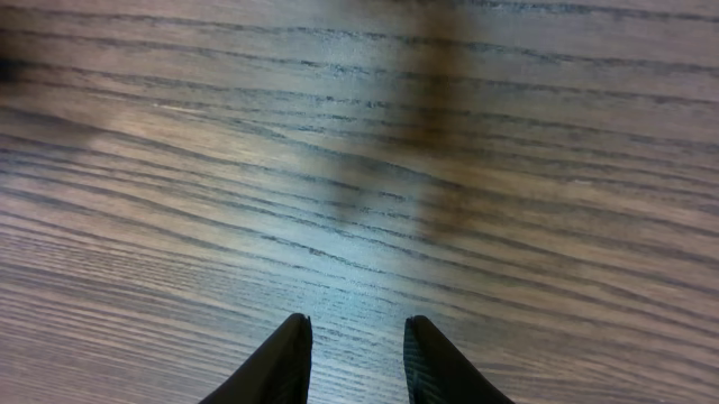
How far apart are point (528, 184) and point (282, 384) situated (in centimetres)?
8.1

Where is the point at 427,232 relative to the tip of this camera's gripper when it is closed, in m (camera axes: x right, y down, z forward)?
(0.022, -0.025, 0.018)

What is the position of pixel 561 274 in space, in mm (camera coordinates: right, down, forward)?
(64, 23, 113)

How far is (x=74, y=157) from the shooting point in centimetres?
11.6

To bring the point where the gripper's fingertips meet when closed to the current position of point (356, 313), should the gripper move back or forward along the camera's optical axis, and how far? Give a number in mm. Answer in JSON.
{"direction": "forward", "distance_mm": 35}

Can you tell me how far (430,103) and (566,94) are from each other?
3.4 centimetres

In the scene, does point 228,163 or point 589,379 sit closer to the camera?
point 228,163

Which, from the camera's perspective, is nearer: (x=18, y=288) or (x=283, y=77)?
(x=283, y=77)

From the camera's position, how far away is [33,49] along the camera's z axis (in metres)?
0.102

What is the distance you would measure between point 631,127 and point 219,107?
11.0 cm

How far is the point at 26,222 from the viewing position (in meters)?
0.131

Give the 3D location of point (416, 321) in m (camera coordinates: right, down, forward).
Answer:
(0.014, 0.029, 0.088)

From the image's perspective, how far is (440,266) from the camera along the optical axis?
0.385 ft

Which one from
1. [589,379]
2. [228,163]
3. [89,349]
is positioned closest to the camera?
[228,163]

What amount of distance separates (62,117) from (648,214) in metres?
0.175

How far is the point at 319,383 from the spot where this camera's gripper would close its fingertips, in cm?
6.9

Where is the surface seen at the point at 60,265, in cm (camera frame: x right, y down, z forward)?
(-11.3, 2.5, 13.8)

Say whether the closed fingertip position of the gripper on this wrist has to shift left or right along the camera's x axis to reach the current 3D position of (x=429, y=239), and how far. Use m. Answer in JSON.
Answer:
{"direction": "right", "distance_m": 0.023}

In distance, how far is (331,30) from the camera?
91mm

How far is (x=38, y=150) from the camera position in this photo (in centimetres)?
11.7

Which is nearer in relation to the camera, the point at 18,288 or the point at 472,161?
the point at 472,161

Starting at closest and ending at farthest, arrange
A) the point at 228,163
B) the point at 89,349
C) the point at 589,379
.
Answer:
1. the point at 228,163
2. the point at 589,379
3. the point at 89,349

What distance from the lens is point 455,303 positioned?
0.123 meters

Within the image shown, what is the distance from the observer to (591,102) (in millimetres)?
91

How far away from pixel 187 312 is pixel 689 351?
0.582 ft

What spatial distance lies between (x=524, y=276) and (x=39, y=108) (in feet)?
0.521

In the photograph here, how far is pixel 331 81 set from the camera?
0.316 ft
